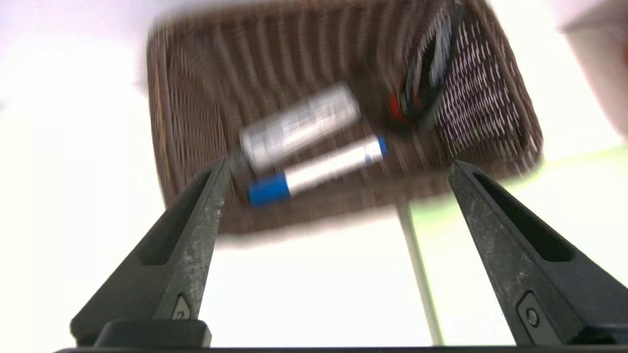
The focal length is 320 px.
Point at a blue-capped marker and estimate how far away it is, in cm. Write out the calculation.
Pixel: (321, 169)
Opposite edges: (249, 198), (385, 143)
Span in the image = √((385 − 249)² + (198 − 143)²) = 147 px
Actual span ≈ 15.8 cm
Distance = focal length × actual span / span in the image = 320 × 15.8 / 147 = 34.4 cm
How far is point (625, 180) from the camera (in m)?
0.350
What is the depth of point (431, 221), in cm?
33.1
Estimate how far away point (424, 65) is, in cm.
31.9
